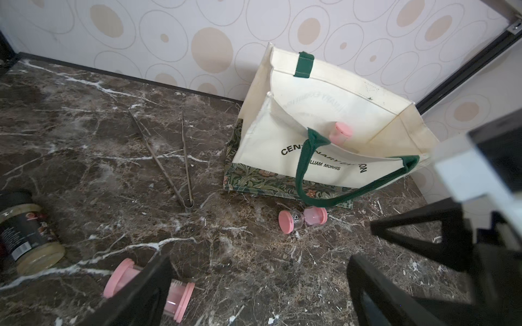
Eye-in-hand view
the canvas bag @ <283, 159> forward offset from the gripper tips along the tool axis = 9.0 in
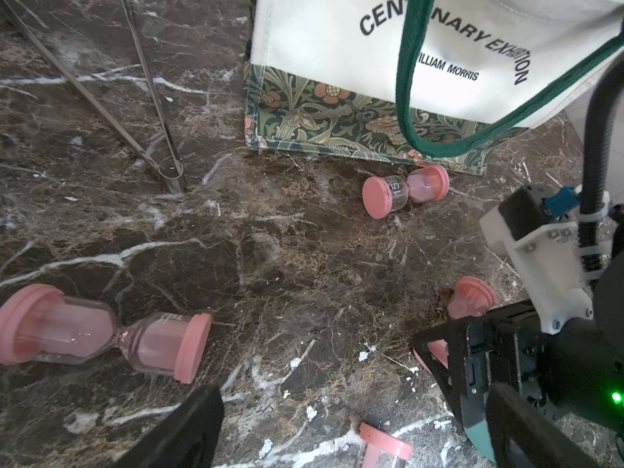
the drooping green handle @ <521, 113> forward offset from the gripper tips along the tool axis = 8.4 in
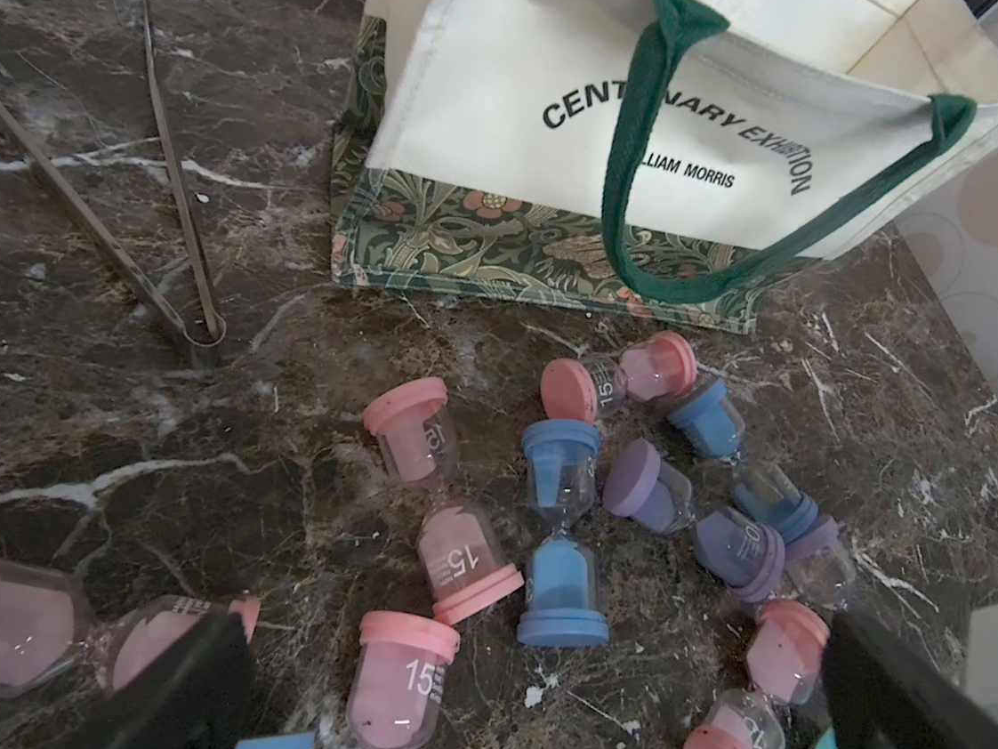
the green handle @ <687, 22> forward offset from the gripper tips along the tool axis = 6.6 in
